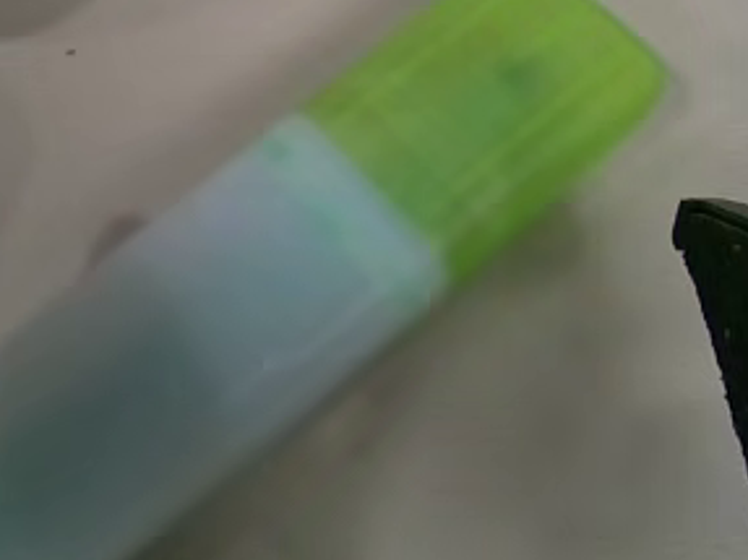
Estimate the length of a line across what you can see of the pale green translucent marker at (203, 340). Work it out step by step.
True size ≈ 2.5 cm
Edge pixels: (122, 243), (280, 430)
Size in pixels = sqrt((280 - 122)^2 + (430 - 243)^2) = 245 px
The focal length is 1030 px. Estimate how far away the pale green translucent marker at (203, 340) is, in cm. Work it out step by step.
Distance from the camera = focal length * true size / size in pixels = 1030 * 2.5 / 245 = 10.5 cm
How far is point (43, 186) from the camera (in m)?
0.127
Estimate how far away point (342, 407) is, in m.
0.114
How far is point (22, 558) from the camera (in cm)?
9.5
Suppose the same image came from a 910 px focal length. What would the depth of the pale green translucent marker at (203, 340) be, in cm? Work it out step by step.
Distance from the camera = focal length * true size / size in pixels = 910 * 2.5 / 245 = 9.3 cm
